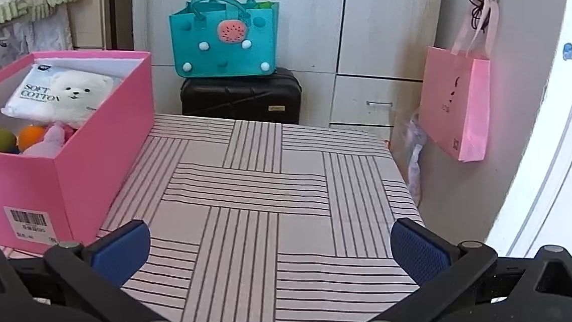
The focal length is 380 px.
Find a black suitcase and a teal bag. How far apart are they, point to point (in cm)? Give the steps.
Black suitcase: pixel (271, 97), depth ≈ 105.8 cm
Teal bag: pixel (221, 35), depth ≈ 99.6 cm
Offset in the image plane ≈ 21.4 cm
Depth offset = 105.8 − 99.6 = 6.2 cm
Distance = √(offset in the image plane² + depth offset²) = √(21.4² + 6.2²) = 22.3 cm
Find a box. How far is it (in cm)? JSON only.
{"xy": [31, 204], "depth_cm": 25.6}
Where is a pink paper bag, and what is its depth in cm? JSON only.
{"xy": [455, 92], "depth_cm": 90.2}
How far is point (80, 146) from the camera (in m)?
0.285
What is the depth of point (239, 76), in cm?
108.8
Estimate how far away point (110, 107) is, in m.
0.348
